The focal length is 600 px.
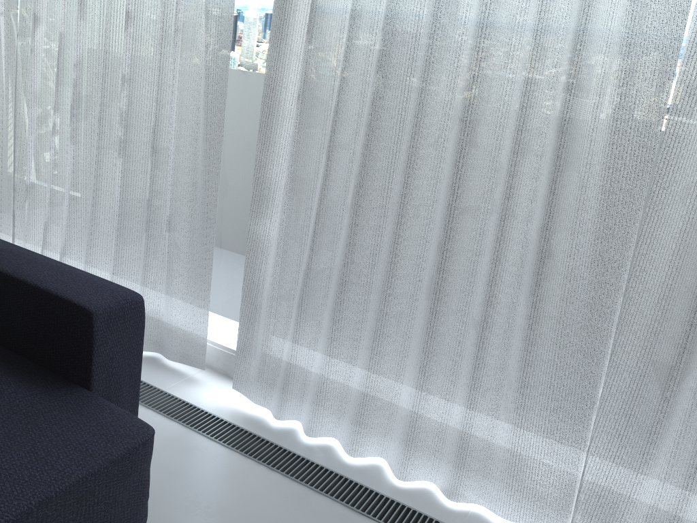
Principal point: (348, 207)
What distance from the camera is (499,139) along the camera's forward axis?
1.58 meters

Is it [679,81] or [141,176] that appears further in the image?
[141,176]

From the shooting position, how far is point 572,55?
140 cm

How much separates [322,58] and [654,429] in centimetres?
128

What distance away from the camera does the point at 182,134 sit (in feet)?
6.86

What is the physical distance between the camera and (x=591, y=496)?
1537 millimetres

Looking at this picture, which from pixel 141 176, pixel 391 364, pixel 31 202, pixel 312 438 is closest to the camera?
pixel 391 364

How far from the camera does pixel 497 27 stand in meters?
1.50

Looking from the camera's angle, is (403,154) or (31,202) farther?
(31,202)

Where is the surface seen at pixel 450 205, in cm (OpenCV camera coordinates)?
(27, -1, 158)

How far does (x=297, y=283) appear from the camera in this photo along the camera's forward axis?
1.92 m

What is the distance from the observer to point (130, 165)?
2.23 m

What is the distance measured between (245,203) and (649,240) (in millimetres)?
1309

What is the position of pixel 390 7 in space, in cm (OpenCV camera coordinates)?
(11, -53, 160)

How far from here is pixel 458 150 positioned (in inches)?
61.2

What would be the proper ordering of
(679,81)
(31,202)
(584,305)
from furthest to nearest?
(31,202) > (584,305) > (679,81)

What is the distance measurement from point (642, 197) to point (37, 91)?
2214 mm

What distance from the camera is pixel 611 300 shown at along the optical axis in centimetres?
146

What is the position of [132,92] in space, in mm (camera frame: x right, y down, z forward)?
(-780, -417, 2171)

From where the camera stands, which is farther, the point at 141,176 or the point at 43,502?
the point at 141,176

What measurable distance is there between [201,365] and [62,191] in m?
0.95

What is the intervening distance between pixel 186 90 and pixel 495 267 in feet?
3.94

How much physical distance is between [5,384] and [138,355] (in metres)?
0.32
